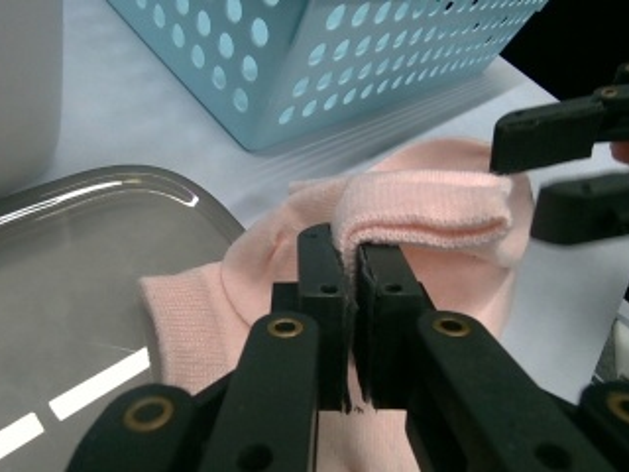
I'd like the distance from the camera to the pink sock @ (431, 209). 10.2 cm
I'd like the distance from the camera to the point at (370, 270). 8.7 cm
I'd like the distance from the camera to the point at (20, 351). 11.1 cm
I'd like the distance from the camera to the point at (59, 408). 10.7 cm
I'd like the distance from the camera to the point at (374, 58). 19.8 cm
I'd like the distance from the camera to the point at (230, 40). 16.6 cm
